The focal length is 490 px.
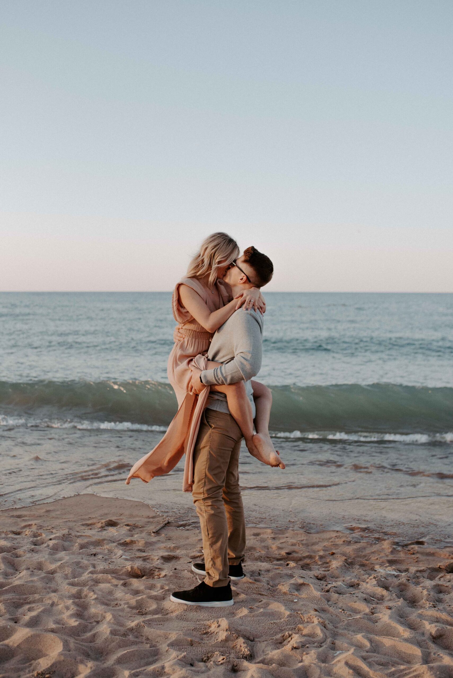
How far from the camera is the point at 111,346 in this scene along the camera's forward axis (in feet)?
72.7

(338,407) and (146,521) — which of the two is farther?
(338,407)

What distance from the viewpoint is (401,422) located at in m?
9.69

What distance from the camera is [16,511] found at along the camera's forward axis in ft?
15.2

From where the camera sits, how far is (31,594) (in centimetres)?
293

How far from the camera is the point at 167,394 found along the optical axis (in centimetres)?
1119

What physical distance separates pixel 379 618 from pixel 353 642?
351mm

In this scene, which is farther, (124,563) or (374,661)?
(124,563)

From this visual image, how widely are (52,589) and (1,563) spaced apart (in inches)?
22.6

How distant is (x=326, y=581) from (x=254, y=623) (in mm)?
867

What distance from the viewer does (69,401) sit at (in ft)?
34.7

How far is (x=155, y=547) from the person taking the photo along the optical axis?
392cm

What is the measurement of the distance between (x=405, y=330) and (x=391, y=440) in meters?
24.8

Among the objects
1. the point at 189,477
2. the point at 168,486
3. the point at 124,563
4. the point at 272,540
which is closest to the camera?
the point at 189,477

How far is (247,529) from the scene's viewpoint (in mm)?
4398

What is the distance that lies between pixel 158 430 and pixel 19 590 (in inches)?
221

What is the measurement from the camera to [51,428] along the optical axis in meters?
8.30

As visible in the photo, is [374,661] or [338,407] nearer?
[374,661]

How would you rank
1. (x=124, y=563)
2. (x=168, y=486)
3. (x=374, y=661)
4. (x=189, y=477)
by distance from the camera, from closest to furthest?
1. (x=374, y=661)
2. (x=189, y=477)
3. (x=124, y=563)
4. (x=168, y=486)

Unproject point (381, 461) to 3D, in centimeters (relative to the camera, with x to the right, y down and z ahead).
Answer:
(218, 172, 685)

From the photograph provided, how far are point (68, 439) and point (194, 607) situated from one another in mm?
5146

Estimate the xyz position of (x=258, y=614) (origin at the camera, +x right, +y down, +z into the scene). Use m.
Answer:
(0.19, 1.60, 2.83)

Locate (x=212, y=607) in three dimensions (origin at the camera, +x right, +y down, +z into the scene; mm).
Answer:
(-80, 1588, 2885)
